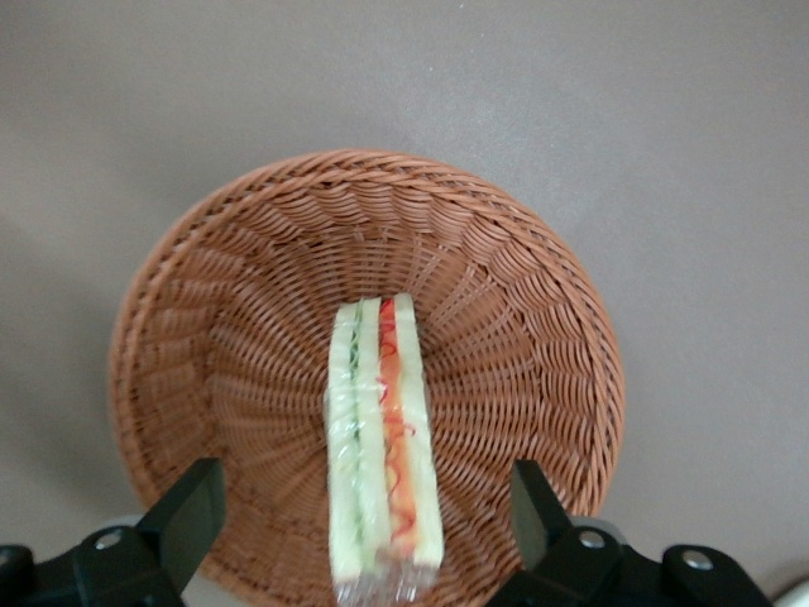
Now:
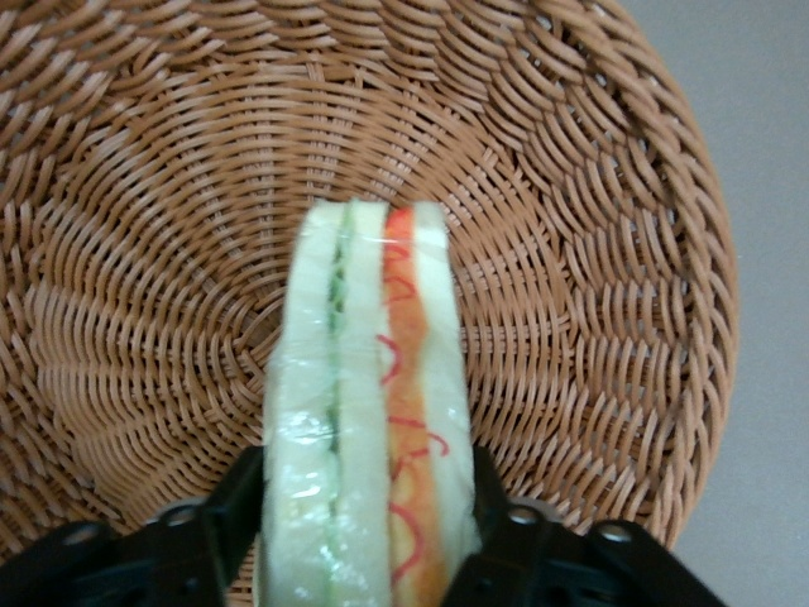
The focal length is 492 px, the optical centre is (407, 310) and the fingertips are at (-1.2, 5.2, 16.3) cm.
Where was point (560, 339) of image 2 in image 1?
[530, 374]
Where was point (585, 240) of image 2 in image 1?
[534, 315]
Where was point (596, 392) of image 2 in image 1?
[554, 405]
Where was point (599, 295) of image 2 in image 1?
[548, 347]
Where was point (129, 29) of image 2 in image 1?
[250, 233]
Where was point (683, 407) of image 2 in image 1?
[596, 416]
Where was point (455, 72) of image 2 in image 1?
[441, 231]
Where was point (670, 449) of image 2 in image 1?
[593, 439]
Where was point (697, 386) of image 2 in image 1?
[600, 402]
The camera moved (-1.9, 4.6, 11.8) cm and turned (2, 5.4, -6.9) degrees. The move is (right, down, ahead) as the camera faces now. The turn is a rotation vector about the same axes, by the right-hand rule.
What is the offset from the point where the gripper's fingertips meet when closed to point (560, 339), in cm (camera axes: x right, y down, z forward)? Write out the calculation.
In image 1: (530, 374)
Lens distortion: small
Corrected for the turn = (530, 374) rotated by (-2, -5.4, 6.9) degrees = (473, 402)
Parallax in x = 473 − 560 = -87 px
Pixels from centre = 473 − 407 = 66 px
Depth = (focal length × move right − pixels from centre × move ahead) / parallax = (492 × (-1.9) − 66 × 11.8) / (-87) = (-934.8 − 778.8) / (-87) = -1713.6 / (-87) = 19.7 cm
Right of the camera = (x − centre x) × depth / focal length = (560 − 407) × 19.7 / 492 = 6.1 cm
Down from the camera = (y − centre y) × depth / focal length = (339 − 310) × 19.7 / 492 = 1.2 cm
Offset = (right, down, depth) − fingertips = (6.1, 1.2, 19.7) − (-1.2, 5.2, 16.3) = (7.3, -4.0, 3.4) cm
Is that point where the fingertips would close? no
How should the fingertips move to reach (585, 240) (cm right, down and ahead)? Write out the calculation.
In image 1: (534, 315)
Lens distortion: small
Corrected for the turn = (534, 315) rotated by (-2, -5.4, 6.9) degrees = (483, 344)
Parallax in y = 344 − 240 = 104 px
Pixels from centre = 344 − 310 = 34 px
Depth = (focal length × move down − pixels from centre × move ahead) / parallax = (492 × 4.6 − 34 × 11.8) / 104 = (2263.2 − 401.2) / 104 = 1862 / 104 = 17.9 cm
Right of the camera = (x − centre x) × depth / focal length = (585 − 407) × 17.9 / 492 = 6.5 cm
Down from the camera = (y − centre y) × depth / focal length = (240 − 310) × 17.9 / 492 = -2.5 cm
Offset = (right, down, depth) − fingertips = (6.5, -2.5, 17.9) − (-1.2, 5.2, 16.3) = (7.7, -7.7, 1.6) cm
Is that point where the fingertips would close? no
